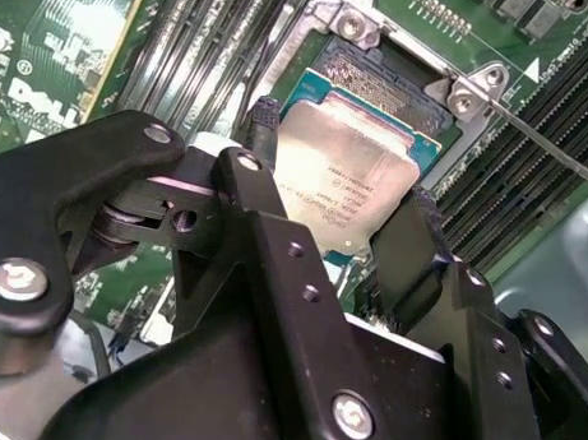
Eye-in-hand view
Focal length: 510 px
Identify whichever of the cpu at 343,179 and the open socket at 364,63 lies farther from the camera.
The open socket
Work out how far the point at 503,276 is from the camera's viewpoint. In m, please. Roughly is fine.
About 0.21 metres
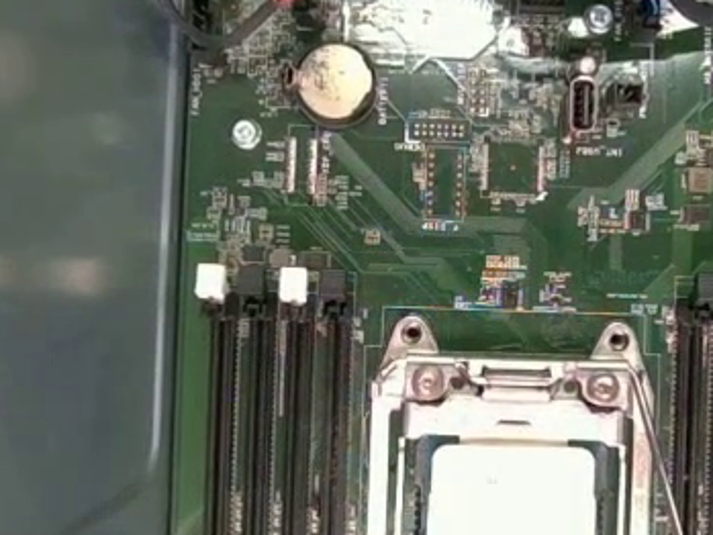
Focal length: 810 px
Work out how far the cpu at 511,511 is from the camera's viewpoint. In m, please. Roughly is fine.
About 0.21 metres
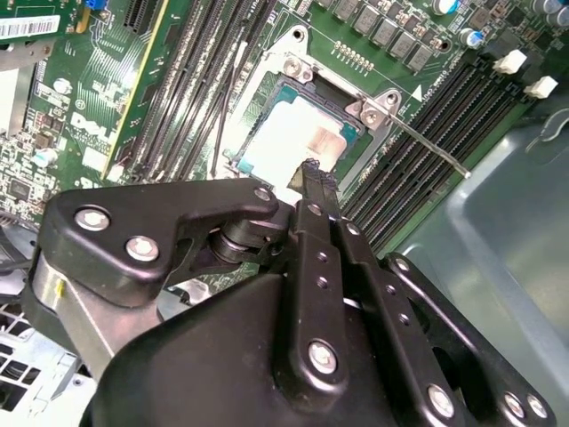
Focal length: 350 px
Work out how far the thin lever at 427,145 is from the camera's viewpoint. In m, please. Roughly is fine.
About 0.17 metres
